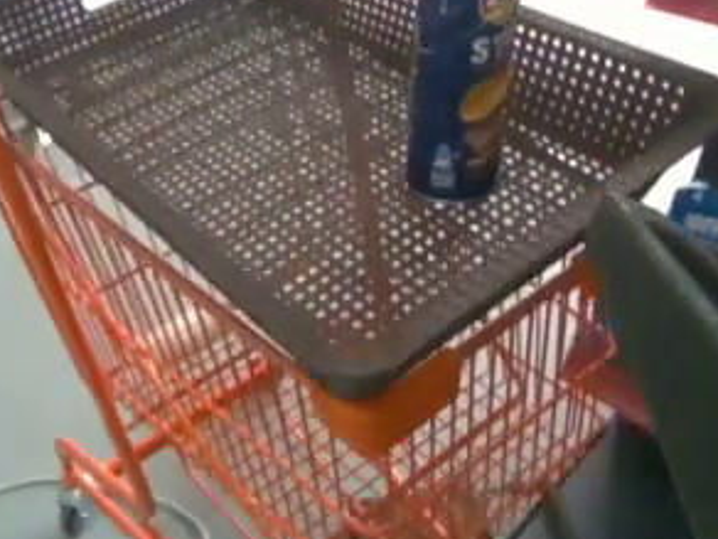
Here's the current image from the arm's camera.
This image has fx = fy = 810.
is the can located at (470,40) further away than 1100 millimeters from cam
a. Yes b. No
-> b.
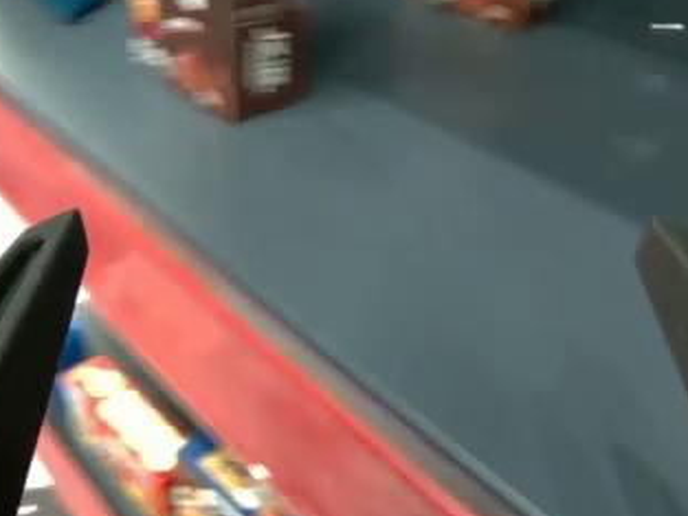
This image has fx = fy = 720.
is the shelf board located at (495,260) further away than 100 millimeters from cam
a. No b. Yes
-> b.
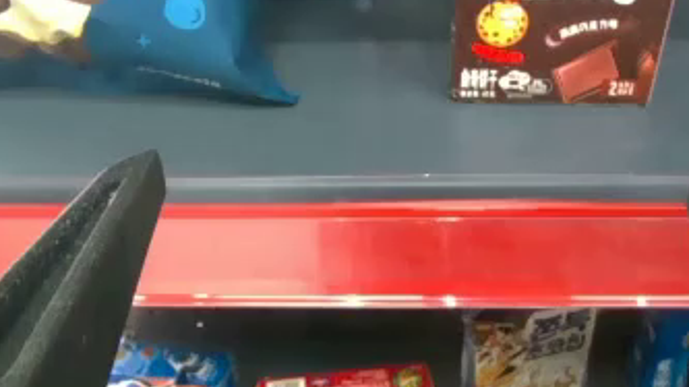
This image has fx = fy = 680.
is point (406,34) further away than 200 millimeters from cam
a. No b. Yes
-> b.
